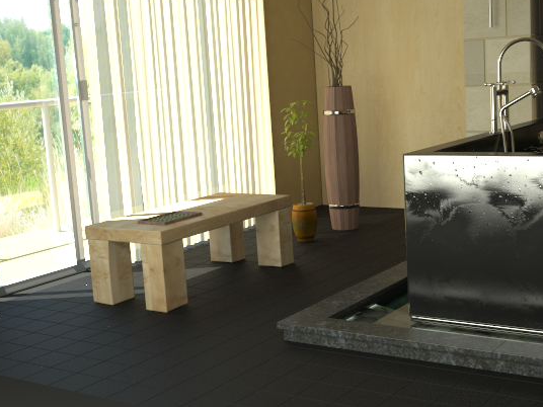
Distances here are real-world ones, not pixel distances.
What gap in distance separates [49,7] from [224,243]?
168 centimetres

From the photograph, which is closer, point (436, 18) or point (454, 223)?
point (454, 223)

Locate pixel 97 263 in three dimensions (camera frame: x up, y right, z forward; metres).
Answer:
(-0.31, -0.88, 4.57)

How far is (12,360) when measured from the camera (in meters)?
3.77

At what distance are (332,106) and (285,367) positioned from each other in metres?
2.87

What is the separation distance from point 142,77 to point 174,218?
1.24 m

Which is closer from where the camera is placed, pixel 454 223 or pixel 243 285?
pixel 454 223

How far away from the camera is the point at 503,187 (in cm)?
352

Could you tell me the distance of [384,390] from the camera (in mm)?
3149

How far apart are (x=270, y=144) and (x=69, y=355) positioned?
3118 mm

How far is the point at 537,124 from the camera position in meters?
4.86

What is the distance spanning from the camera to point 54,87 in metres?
5.17

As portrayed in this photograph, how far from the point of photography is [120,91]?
17.5 feet

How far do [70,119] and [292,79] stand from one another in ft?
6.95

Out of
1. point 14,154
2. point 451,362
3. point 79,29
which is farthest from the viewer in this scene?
point 79,29

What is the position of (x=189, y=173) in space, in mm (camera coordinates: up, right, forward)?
(194, -530, 5864)

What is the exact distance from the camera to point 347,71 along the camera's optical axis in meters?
6.94

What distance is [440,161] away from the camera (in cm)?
366

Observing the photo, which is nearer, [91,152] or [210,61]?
[91,152]

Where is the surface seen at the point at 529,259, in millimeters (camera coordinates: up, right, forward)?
(-221, 1016, 3511)

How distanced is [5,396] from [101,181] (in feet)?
6.69

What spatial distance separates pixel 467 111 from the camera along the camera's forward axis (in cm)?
609

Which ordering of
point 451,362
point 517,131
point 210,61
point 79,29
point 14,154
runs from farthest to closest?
point 210,61 → point 79,29 → point 14,154 → point 517,131 → point 451,362
